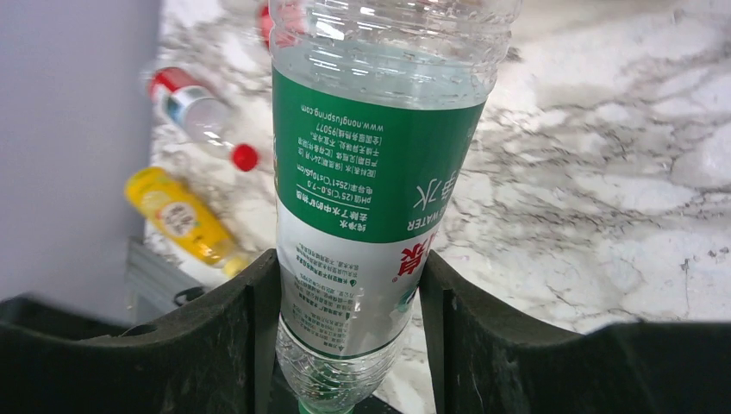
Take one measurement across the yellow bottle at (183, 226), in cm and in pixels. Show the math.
Actual size ≈ 6.2 cm
Edge pixels: (172, 239), (203, 205)
Size in pixels = √((203 − 172)² + (239 − 205)²) = 46 px
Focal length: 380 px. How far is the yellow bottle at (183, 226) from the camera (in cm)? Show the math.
Depth = focal length × actual size ÷ size in pixels = 380 × 6.2 ÷ 46 = 51.2 cm
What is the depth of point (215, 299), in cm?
9.2
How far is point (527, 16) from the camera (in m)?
0.31
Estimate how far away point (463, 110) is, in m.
0.09
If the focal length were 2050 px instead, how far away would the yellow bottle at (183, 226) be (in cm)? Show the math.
Depth = focal length × actual size ÷ size in pixels = 2050 × 6.2 ÷ 46 = 276.3 cm
